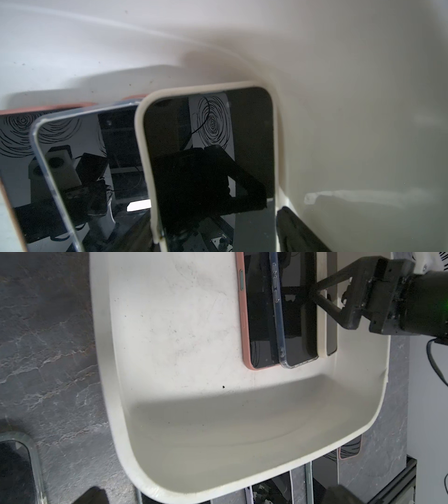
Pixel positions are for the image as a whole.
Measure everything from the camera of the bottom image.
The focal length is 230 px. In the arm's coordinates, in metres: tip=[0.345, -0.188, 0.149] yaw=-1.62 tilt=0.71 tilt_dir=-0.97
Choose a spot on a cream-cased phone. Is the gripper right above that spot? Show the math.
Cream-cased phone: pixel (322, 259)
Going straight down, the gripper lands at: (129, 416)
Offset right in the picture ≈ 0.228 m
Offset up in the picture ≈ 0.161 m
Picture right, in the arm's axes = (cos(yaw), sin(yaw)) = (cos(-1.62), sin(-1.62)) = (-0.049, -0.999)
Picture up, in the arm's axes = (-sin(yaw), cos(yaw)) = (0.999, -0.049)
Move = offset right · picture right + offset up · picture up = 0.228 · (-0.049, -0.999) + 0.161 · (0.999, -0.049) = (0.150, -0.236) m
Target = tip + move = (0.345, -0.188) + (0.150, -0.236) = (0.495, -0.424) m
Length of the move = √(0.150² + (-0.236)²) = 0.280 m
Lined up (within 0.02 m)? 0.280 ≥ 0.02, so no
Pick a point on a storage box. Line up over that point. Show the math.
Storage box: pixel (173, 305)
Going straight down, the gripper lands at: (129, 416)
Offset right in the picture ≈ 0.042 m
Offset up in the picture ≈ 0.096 m
Picture right, in the arm's axes = (cos(yaw), sin(yaw)) = (cos(-1.62), sin(-1.62)) = (-0.049, -0.999)
Picture up, in the arm's axes = (-sin(yaw), cos(yaw)) = (0.999, -0.049)
Move = offset right · picture right + offset up · picture up = 0.042 · (-0.049, -0.999) + 0.096 · (0.999, -0.049) = (0.094, -0.047) m
Target = tip + move = (0.345, -0.188) + (0.094, -0.047) = (0.439, -0.235) m
Length of the move = √(0.094² + (-0.047)²) = 0.105 m
Lined up to begin with (within 0.02 m)? 0.105 ≥ 0.02, so no
